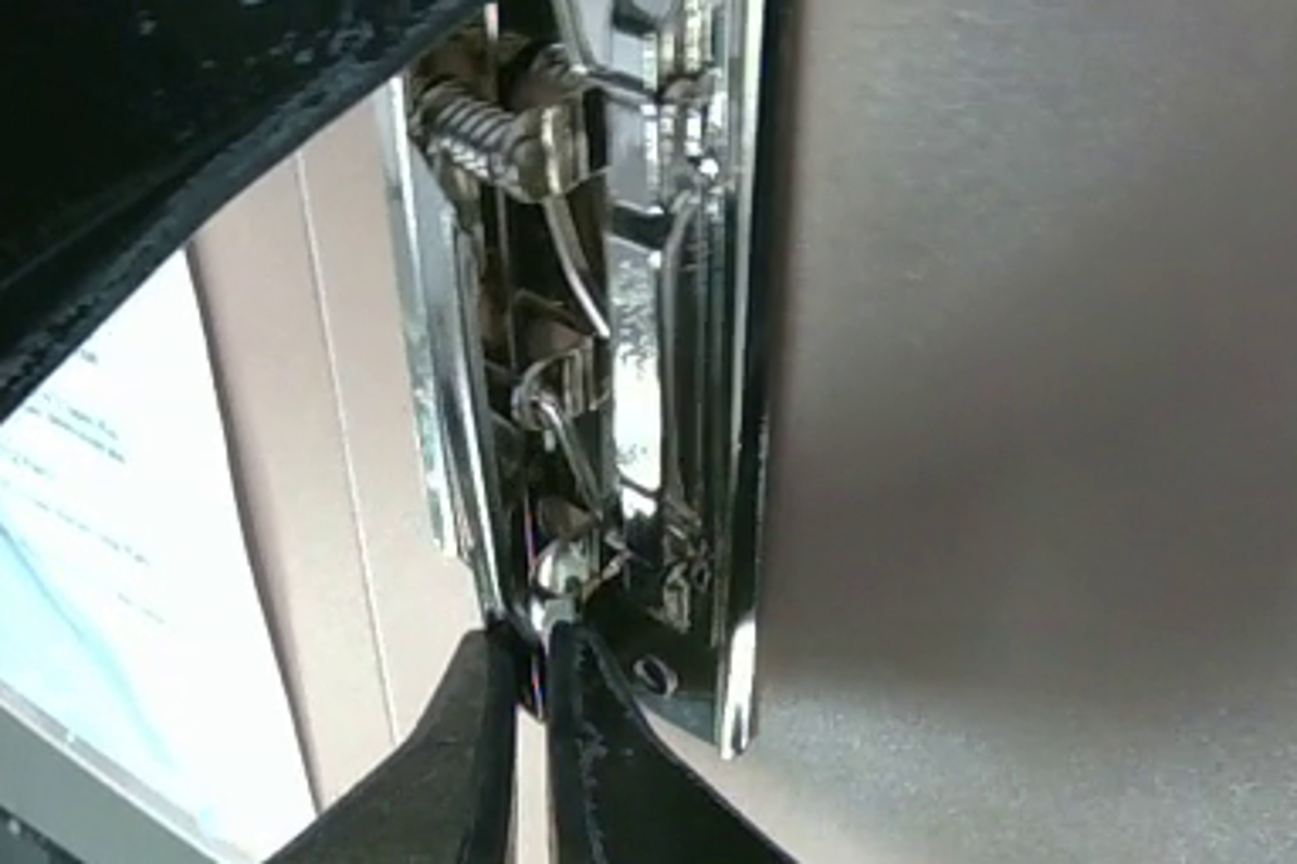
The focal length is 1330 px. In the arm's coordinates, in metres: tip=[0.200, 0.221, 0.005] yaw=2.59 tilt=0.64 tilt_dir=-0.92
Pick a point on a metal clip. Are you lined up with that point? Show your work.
Metal clip: at (584, 144)
Going straight down, the gripper lands at: (545, 648)
Offset right in the picture: about 0.006 m
Offset up in the picture: about 0.064 m
Picture right, in the arm's axes = (cos(yaw), sin(yaw)) = (cos(2.59), sin(2.59)) = (-0.852, 0.524)
Picture up, in the arm's axes = (-sin(yaw), cos(yaw)) = (-0.524, -0.852)
Move = offset right * picture right + offset up * picture up = 0.006 * (-0.852, 0.524) + 0.064 * (-0.524, -0.852) = (-0.039, -0.051) m
Goal = tip + move = (0.200, 0.221) + (-0.039, -0.051) = (0.161, 0.170) m
Distance to move = sqrt((-0.039)^2 + (-0.051)^2) = 0.064 m
Lined up (within 0.02 m)? 0.064 >= 0.02, so no
